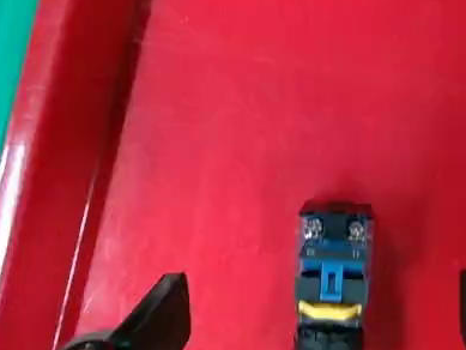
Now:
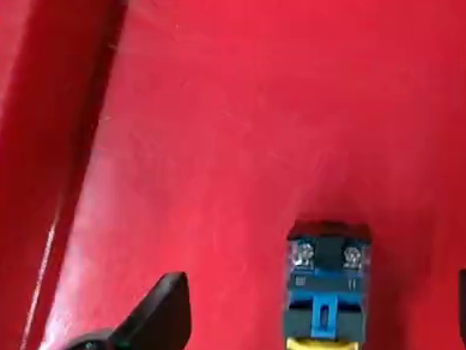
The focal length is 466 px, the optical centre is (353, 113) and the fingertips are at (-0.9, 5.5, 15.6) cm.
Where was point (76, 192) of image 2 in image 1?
[107, 175]
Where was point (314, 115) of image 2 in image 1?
[319, 105]
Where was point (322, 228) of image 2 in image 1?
[329, 207]
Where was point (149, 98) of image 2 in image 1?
[171, 89]
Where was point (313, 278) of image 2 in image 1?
[321, 249]
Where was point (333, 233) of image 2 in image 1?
[339, 210]
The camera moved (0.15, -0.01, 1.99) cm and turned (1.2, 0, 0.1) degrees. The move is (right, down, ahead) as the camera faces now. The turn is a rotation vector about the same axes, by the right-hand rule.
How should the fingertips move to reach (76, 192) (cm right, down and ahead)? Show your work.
Match in image 1: (107, 175)
Lens distortion: small
Without the rotation = (107, 175) rotated by (-1.2, 0, -0.1) degrees = (106, 185)
Shift in x = 106 - 76 = 30 px
Pixels from centre = 106 - 353 = -247 px
Depth = (focal length × move right - pixels from centre × move ahead) / shift = (466 × 0.15 - (-247) × 1.99) / 30 = (69.9 - (-491.53)) / 30 = 561.43 / 30 = 18.7 cm
Right of the camera ≈ -11.3 cm
Down from the camera ≈ 3.2 cm
From the fingertips = (right, down, depth) - fingertips = (-11.3, 3.2, 18.7) - (-0.9, 5.5, 15.6) = (-10.4, -2.3, 3.1) cm
Between the fingers? no
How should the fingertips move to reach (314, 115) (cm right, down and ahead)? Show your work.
Match in image 1: (319, 105)
Lens distortion: small
Without the rotation = (319, 105) rotated by (-1.2, 0, -0.1) degrees = (319, 115)
Shift in x = 319 - 314 = 5 px, too small to triangulate
Depth ≈ 19.2 cm
Right of the camera = (x - centre x) × depth / focal length = (314 - 353) × 19.2 / 466 = -1.6 cm
Down from the camera = (y - centre y) × depth / focal length = (115 - 113) × 19.2 / 466 = 0.1 cm
From the fingertips = (right, down, depth) - fingertips = (-1.6, 0.1, 19.2) - (-0.9, 5.5, 15.6) = (-0.7, -5.4, 3.6) cm
Between the fingers? no
